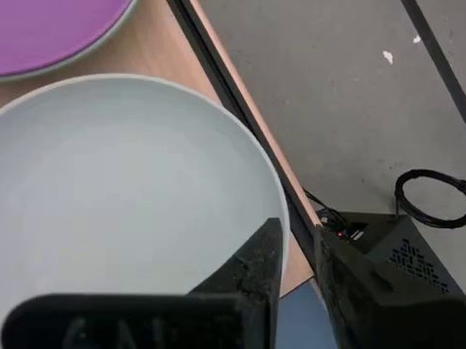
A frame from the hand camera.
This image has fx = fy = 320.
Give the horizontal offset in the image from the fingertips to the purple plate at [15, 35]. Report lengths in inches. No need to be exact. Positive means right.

-7

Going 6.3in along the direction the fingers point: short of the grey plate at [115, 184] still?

no

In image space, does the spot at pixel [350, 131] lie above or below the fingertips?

above

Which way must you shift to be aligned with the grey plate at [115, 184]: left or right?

left

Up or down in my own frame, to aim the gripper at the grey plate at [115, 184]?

down

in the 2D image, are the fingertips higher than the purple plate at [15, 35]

no

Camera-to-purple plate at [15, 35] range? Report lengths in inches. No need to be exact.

8

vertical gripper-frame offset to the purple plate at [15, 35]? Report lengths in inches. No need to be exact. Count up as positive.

3

